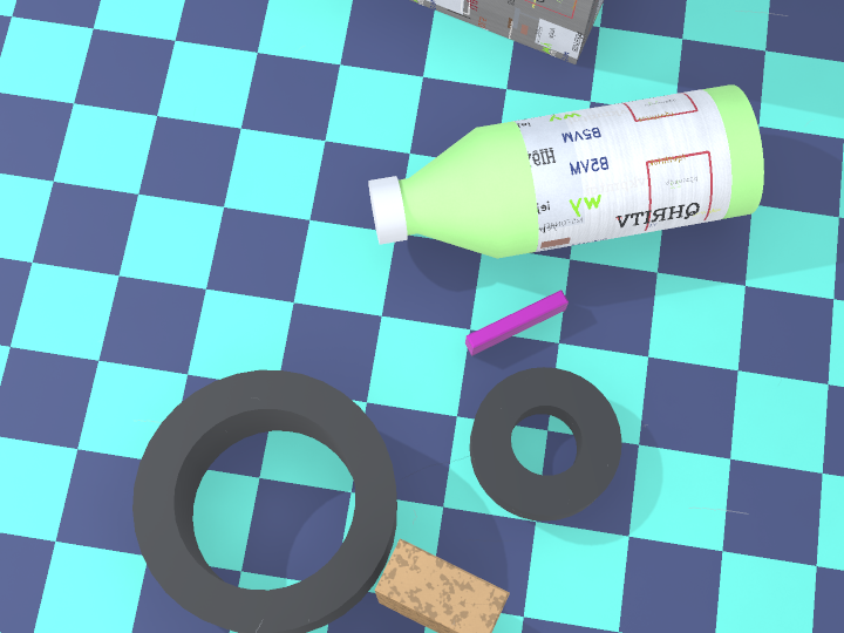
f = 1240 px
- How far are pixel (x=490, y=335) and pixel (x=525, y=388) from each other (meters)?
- 0.030 meters
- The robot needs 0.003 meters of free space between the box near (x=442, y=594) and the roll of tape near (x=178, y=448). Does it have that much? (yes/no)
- yes
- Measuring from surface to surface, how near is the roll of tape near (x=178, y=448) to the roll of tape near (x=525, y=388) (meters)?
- 0.037 meters
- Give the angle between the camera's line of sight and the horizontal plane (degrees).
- 73 degrees
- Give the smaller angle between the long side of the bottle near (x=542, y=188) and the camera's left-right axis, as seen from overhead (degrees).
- 11 degrees
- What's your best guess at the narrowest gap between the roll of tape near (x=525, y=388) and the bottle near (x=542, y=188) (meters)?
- 0.053 meters
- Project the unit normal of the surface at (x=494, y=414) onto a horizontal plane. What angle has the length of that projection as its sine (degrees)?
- 0 degrees
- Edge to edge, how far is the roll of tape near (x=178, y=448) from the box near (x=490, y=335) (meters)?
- 0.061 meters
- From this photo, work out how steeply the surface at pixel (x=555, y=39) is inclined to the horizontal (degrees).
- 90 degrees
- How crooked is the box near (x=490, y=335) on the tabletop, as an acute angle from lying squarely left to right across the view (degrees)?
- 27 degrees
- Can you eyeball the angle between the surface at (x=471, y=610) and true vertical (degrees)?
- 90 degrees
